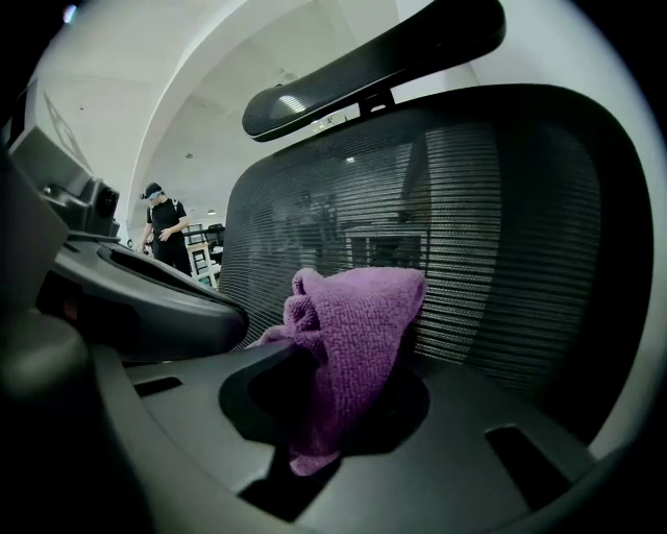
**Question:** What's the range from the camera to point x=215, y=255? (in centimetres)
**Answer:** It's roughly 249.6 cm from the lens.

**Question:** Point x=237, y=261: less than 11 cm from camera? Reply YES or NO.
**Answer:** NO

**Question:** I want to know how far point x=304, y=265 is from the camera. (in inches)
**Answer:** The camera is 5.9 in from point x=304, y=265.

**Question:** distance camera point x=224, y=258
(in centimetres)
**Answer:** Around 24.7 cm.

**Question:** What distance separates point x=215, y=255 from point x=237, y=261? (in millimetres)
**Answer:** Best guess: 3000 mm.

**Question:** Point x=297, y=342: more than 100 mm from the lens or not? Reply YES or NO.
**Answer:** NO

